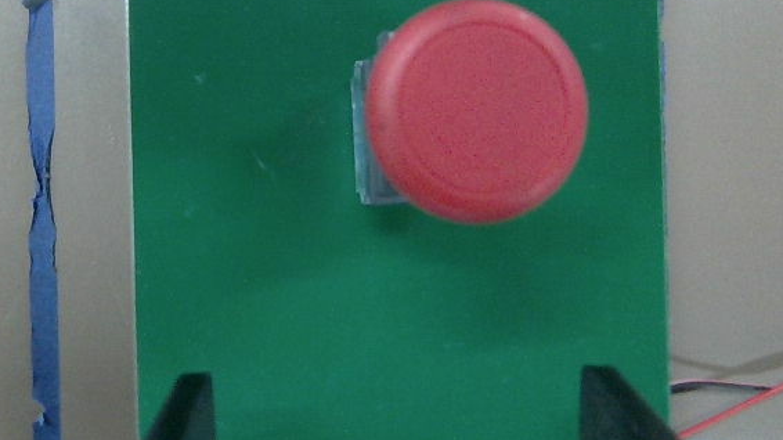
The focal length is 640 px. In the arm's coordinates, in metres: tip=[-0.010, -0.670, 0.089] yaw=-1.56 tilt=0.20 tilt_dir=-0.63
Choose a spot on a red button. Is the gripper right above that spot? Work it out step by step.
Red button: at (476, 107)
Spot straight below the gripper: (380, 367)
Error right in the image ≈ 0.012 m
Error up in the image ≈ 0.065 m
Image right, in the arm's axes = (cos(yaw), sin(yaw)) = (cos(-1.56), sin(-1.56)) = (0.011, -1.000)
Image up, in the arm's axes = (-sin(yaw), cos(yaw)) = (1.000, 0.011)
Move = error right × image right + error up × image up = 0.012 × (0.011, -1.000) + 0.065 × (1.000, 0.011) = (0.065, -0.011) m
Goal = tip + move = (-0.010, -0.670) + (0.065, -0.011) = (0.055, -0.681) m
Distance to move = √(0.065² + (-0.011)²) = 0.066 m
Lined up (within 0.02 m)? 0.066 ≥ 0.02, so no
